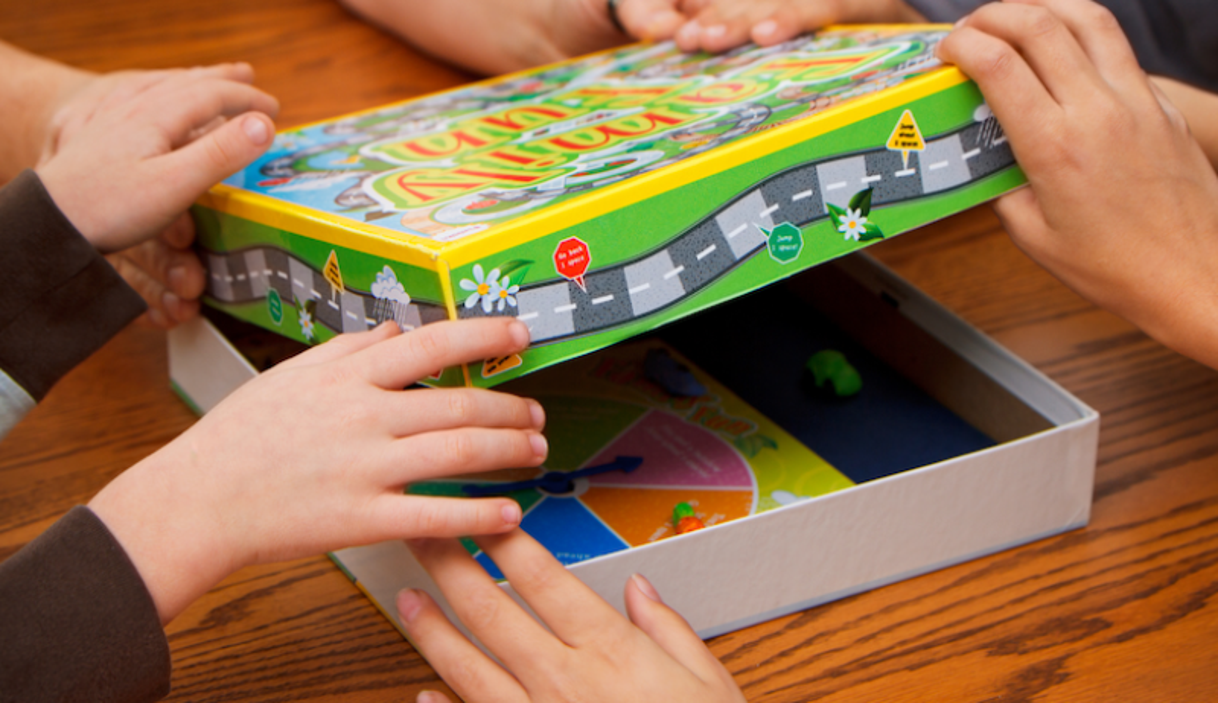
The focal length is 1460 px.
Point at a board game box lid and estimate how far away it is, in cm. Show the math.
Location: (576, 134)
Opposite edges: (204, 201), (959, 73)
Size in pixels = √((959 - 204)² + (201 - 73)²) = 766 px
Actual size ≈ 29.0 cm
Distance from the camera = focal length × actual size / size in pixels = 1460 × 29.0 / 766 = 55.3 cm
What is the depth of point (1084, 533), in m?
0.535
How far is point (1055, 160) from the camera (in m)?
0.518
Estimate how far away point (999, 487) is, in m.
0.510
